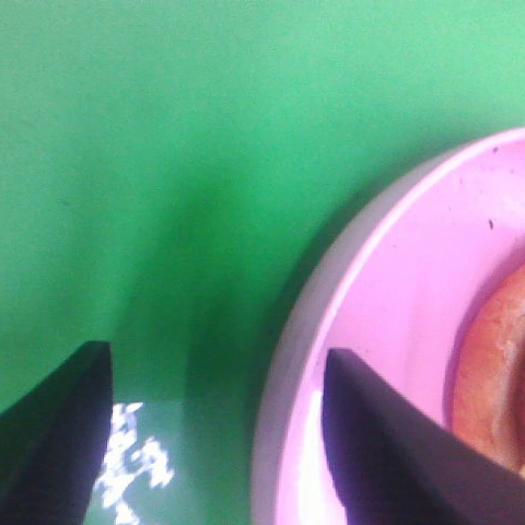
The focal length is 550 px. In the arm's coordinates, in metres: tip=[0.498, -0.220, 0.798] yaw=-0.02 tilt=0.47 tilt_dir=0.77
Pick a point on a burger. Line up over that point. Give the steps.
Burger: pixel (517, 382)
Spot straight below the gripper: (186, 355)
Offset right in the picture ≈ 0.104 m
Offset up in the picture ≈ -0.014 m
Picture right, in the arm's axes = (cos(yaw), sin(yaw)) = (cos(-0.02), sin(-0.02)) = (1.000, -0.020)
Picture up, in the arm's axes = (-sin(yaw), cos(yaw)) = (0.020, 1.000)
Move = offset right × picture right + offset up × picture up = 0.104 × (1.000, -0.020) + (-0.014) × (0.020, 1.000) = (0.104, -0.016) m
Target = tip + move = (0.498, -0.220) + (0.104, -0.016) = (0.602, -0.236) m
Distance to move = √(0.104² + (-0.016)²) = 0.105 m
Lined up to begin with (within 0.02 m)? 0.105 ≥ 0.02, so no
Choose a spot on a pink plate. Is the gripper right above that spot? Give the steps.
Pink plate: pixel (364, 327)
Spot straight below the gripper: (186, 355)
Offset right in the picture ≈ 0.055 m
Offset up in the picture ≈ 0.004 m
Picture right, in the arm's axes = (cos(yaw), sin(yaw)) = (cos(-0.02), sin(-0.02)) = (1.000, -0.020)
Picture up, in the arm's axes = (-sin(yaw), cos(yaw)) = (0.020, 1.000)
Move = offset right × picture right + offset up × picture up = 0.055 × (1.000, -0.020) + 0.004 × (0.020, 1.000) = (0.055, 0.003) m
Target = tip + move = (0.498, -0.220) + (0.055, 0.003) = (0.553, -0.217) m
Distance to move = √(0.055² + 0.003²) = 0.055 m
Lined up (within 0.02 m)? 0.055 ≥ 0.02, so no
